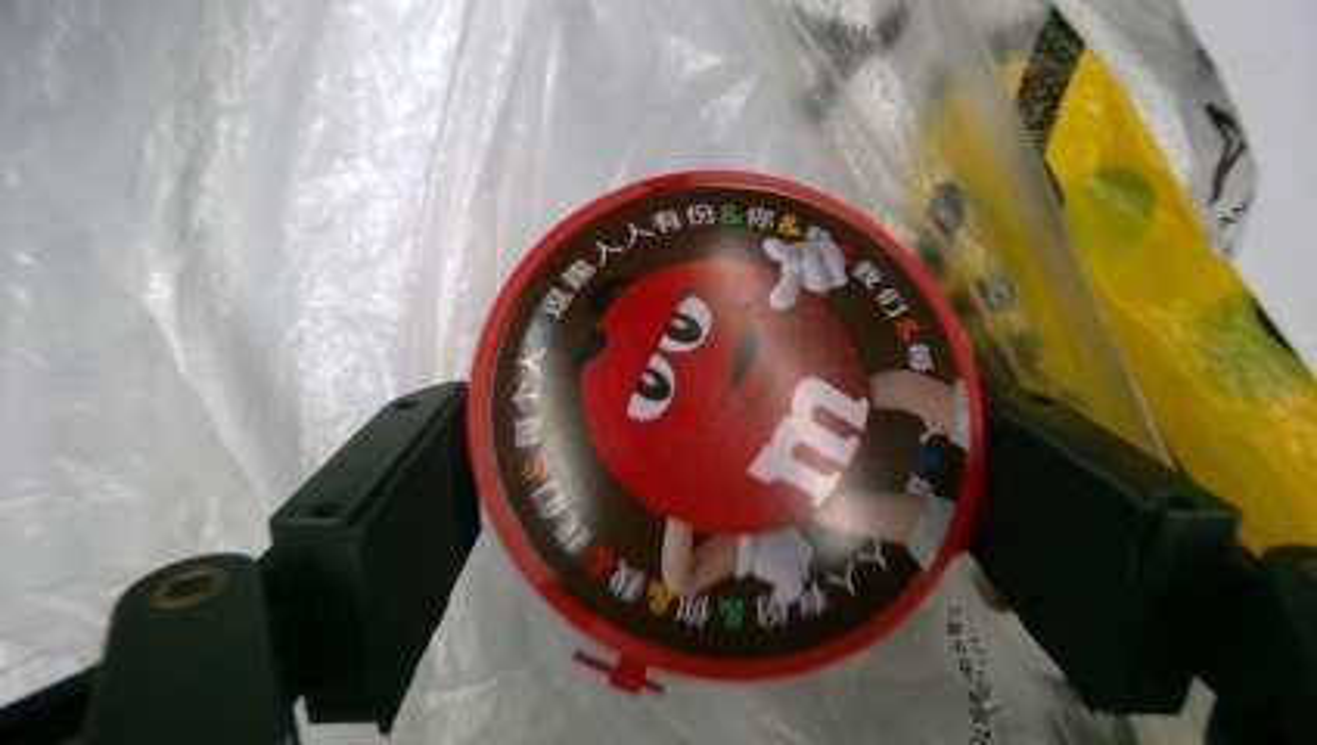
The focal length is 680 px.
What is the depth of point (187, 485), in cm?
14.6
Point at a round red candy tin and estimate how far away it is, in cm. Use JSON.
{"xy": [725, 423], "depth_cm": 6.9}
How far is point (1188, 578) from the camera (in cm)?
6.1
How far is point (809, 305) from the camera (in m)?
0.074
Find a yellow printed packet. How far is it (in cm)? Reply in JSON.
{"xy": [1157, 293], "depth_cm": 8.9}
